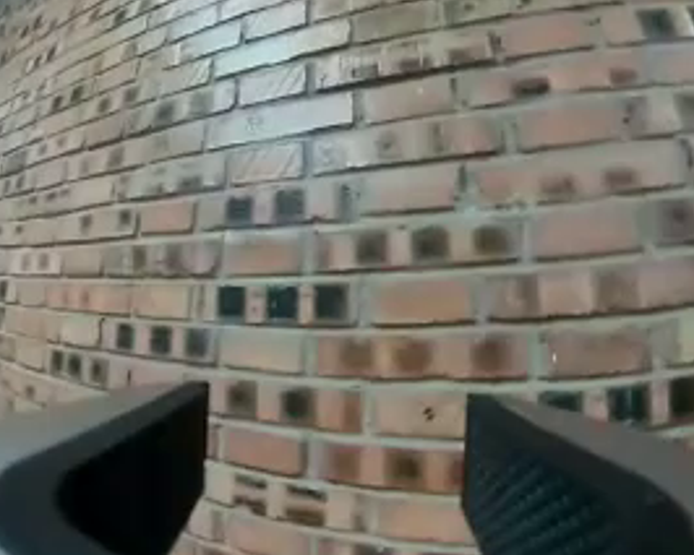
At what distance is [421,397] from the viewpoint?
41.6cm

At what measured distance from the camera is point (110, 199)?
0.601 m

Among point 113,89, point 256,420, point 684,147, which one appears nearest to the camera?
point 684,147

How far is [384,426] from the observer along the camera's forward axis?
0.425 meters

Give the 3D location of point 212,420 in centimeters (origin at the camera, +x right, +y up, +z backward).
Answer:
(-17.0, -18.9, -49.5)

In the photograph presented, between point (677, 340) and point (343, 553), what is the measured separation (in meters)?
0.421

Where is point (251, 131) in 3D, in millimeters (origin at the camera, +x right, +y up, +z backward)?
(-135, 202, -516)

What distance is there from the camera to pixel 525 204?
0.394m

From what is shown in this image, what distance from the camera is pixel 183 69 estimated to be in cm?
57.7

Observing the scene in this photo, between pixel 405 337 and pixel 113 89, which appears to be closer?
pixel 405 337

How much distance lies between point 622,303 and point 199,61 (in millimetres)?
686

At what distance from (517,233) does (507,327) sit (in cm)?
9.8

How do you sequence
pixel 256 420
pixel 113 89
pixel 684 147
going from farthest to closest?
pixel 113 89 → pixel 256 420 → pixel 684 147

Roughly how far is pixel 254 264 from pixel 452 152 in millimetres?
278

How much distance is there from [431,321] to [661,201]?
0.276 m

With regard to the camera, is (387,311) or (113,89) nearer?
(387,311)

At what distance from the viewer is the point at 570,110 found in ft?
1.250

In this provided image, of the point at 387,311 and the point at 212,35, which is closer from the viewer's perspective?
the point at 387,311

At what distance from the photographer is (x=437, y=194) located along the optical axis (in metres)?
0.426

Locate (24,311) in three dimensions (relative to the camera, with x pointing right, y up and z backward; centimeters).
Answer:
(-64.3, -9.4, -67.2)

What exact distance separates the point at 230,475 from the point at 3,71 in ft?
4.389

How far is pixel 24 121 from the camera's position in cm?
76.7

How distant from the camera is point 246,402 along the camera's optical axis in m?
0.481
